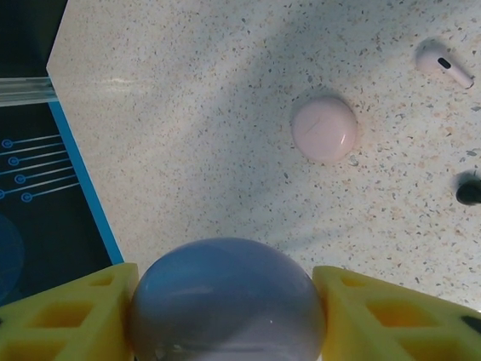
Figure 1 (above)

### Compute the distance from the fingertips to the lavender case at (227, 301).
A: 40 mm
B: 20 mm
B: 20 mm

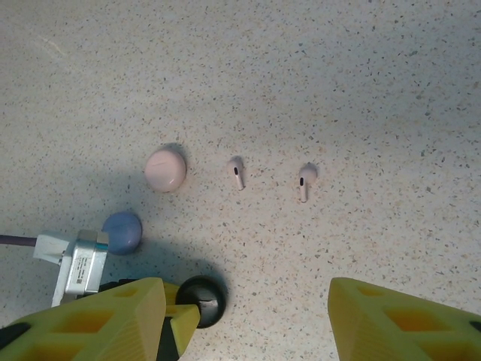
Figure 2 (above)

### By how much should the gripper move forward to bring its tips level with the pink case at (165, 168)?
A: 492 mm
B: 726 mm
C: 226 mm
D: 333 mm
C: 226 mm

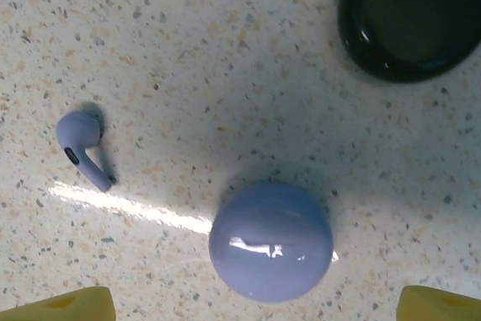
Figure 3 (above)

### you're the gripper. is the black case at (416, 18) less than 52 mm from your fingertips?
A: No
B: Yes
A: No

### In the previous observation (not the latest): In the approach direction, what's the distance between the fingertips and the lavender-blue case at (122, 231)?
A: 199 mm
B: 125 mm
A: 199 mm

